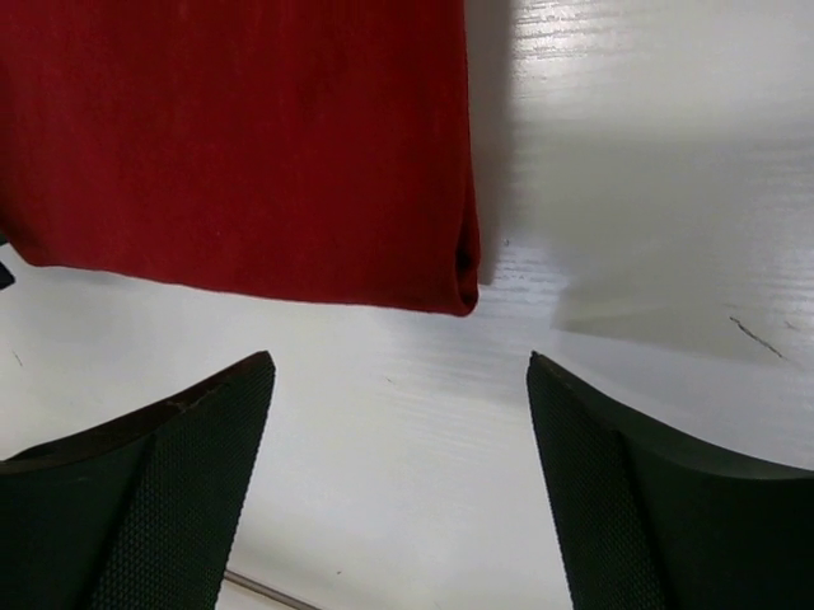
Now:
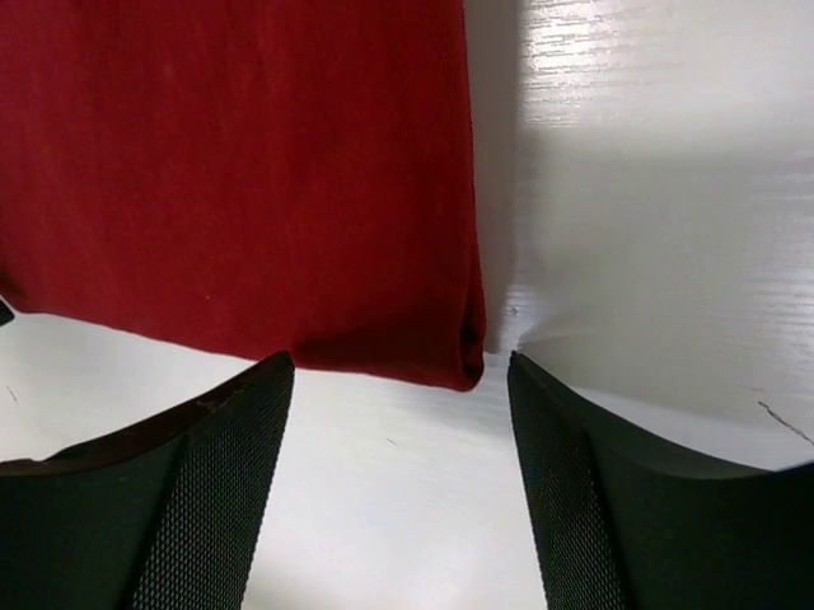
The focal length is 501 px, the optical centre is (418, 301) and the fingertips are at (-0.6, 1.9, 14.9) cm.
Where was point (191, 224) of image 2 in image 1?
[203, 161]
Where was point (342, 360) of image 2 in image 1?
[345, 292]
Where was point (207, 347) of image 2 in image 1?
[216, 287]
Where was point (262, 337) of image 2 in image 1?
[270, 271]
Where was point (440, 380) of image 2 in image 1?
[438, 307]
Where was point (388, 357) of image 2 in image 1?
[389, 287]
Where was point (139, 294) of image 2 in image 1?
[152, 235]
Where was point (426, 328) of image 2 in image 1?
[425, 253]
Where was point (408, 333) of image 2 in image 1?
[408, 258]
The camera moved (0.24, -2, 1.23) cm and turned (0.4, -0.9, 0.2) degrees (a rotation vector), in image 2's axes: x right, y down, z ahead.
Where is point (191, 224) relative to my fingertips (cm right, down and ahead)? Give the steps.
In image 1: (203, 161)
Lens distortion: small
Corrected for the turn = (203, 161) rotated by (-0.4, 0.9, -0.2) degrees = (212, 166)
Shift in y = 166 - 224 = -58 px
Pixels from centre = 166 - 301 = -135 px
Depth = (focal length * move down - pixels from centre * move ahead) / shift = (501 * (-2) - (-135) * 1.23) / (-58) = (-1002 - (-166.05)) / (-58) = -835.95 / (-58) = 14.4 cm
Right of the camera = (x - centre x) * depth / focal length = (191 - 418) * 14.4 / 501 = -6.5 cm
Down from the camera = (y - centre y) * depth / focal length = (224 - 301) * 14.4 / 501 = -2.2 cm
Offset = (right, down, depth) - fingertips = (-6.5, -2.2, 14.4) - (-0.6, 1.9, 14.9) = (-5.9, -4.1, -0.5) cm
Would the fingertips close on that exact spot? no
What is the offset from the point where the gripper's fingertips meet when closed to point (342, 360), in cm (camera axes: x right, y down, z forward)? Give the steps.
In image 1: (345, 292)
Lens distortion: small
Corrected for the turn = (345, 292) rotated by (-0.4, 0.9, -0.2) degrees = (353, 296)
Shift in y = 296 - 360 = -64 px
Pixels from centre = 296 - 301 = -5 px
Depth = (focal length * move down - pixels from centre * move ahead) / shift = (501 * (-2) - (-5) * 1.23) / (-64) = (-1002 - (-6.15)) / (-64) = -995.85 / (-64) = 15.6 cm
Right of the camera = (x - centre x) * depth / focal length = (342 - 418) * 15.6 / 501 = -2.4 cm
Down from the camera = (y - centre y) * depth / focal length = (360 - 301) * 15.6 / 501 = 1.8 cm
Offset = (right, down, depth) - fingertips = (-2.4, 1.8, 15.6) - (-0.6, 1.9, 14.9) = (-1.8, -0.1, 0.7) cm
Would the fingertips close on that exact spot? yes
